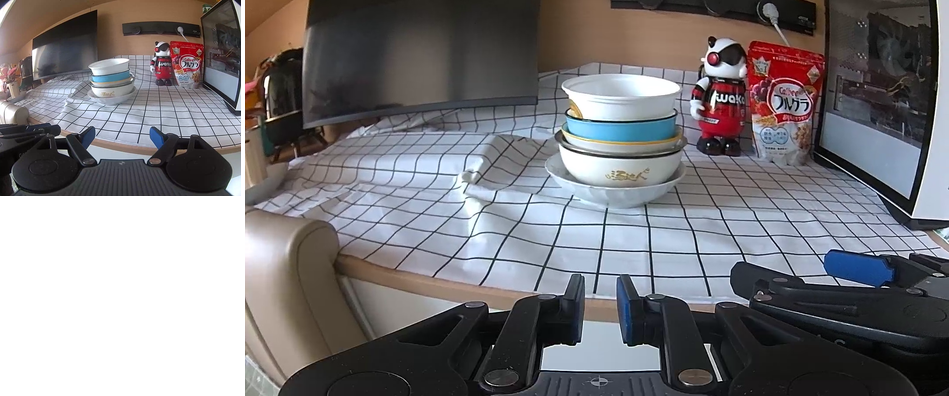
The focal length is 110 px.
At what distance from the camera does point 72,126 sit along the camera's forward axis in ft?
0.916

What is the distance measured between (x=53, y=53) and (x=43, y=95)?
14.31 inches

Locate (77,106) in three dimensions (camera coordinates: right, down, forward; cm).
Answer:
(-16.4, 1.7, 39.1)

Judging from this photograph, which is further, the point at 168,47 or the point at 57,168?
the point at 168,47

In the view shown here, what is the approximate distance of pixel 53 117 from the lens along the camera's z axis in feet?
1.077

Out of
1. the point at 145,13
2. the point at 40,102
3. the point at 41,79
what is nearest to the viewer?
the point at 40,102

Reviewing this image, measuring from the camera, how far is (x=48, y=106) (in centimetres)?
41.5

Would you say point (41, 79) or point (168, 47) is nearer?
point (168, 47)

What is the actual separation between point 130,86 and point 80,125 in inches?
7.98

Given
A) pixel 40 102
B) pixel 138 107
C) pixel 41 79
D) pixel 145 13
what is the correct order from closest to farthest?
pixel 138 107 < pixel 40 102 < pixel 145 13 < pixel 41 79

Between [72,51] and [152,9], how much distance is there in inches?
23.63

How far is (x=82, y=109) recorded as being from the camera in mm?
370

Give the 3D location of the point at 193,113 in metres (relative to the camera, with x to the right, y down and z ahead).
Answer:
(0.215, 0.035, 0.292)

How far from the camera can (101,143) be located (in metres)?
0.224

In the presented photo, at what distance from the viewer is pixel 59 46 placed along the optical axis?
0.662 meters

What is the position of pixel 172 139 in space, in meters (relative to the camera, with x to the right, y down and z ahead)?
(0.040, 0.030, 0.080)

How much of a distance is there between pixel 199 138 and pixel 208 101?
403 millimetres

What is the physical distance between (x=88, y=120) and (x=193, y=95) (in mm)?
439

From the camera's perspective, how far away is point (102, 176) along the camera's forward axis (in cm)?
4.5

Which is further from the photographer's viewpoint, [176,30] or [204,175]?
[176,30]

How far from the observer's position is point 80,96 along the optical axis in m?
0.505

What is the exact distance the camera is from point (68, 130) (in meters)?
0.263

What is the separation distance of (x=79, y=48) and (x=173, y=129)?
2.284 ft
